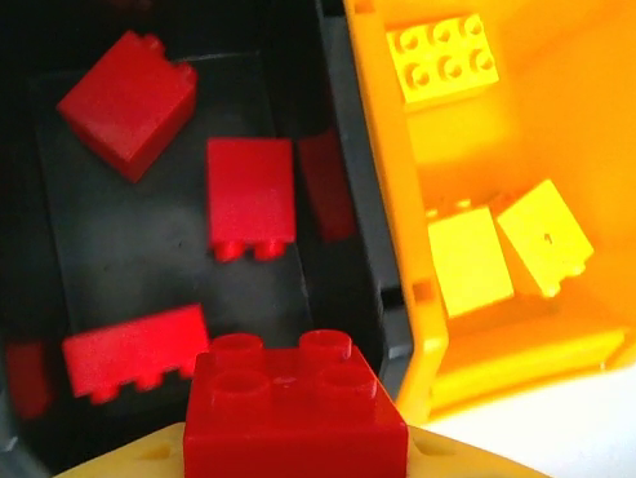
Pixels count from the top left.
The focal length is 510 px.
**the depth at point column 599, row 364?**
22.0 centimetres

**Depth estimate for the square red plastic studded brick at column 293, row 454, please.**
6.5 centimetres

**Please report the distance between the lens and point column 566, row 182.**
23.1 centimetres

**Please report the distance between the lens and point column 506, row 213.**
21.4 centimetres

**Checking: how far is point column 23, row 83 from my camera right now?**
19.6 centimetres

